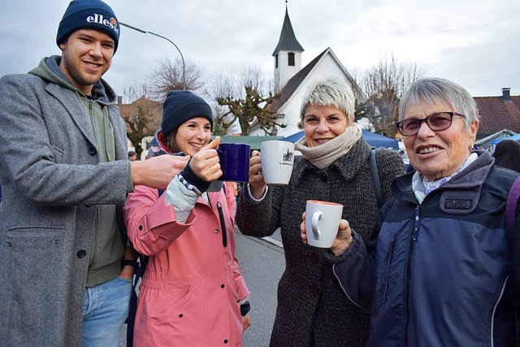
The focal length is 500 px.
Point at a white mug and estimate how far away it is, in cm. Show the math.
Location: (322, 223)
Edge pixels: (320, 247), (324, 201)
Apparent span = √((324 − 320)² + (247 − 201)²) = 46 px
Real span ≈ 10.2 cm
Distance from the camera = focal length × real span ÷ apparent span = 500 × 10.2 ÷ 46 = 110.9 cm
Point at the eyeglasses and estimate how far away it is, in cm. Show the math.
Location: (430, 120)
Edge pixels: (397, 129), (463, 115)
Apparent span = √((463 − 397)² + (129 − 115)²) = 67 px
Real span ≈ 14.9 cm
Distance from the camera = focal length × real span ÷ apparent span = 500 × 14.9 ÷ 67 = 111.2 cm
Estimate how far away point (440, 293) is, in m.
0.991
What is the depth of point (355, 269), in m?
1.177
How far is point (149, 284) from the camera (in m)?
1.243
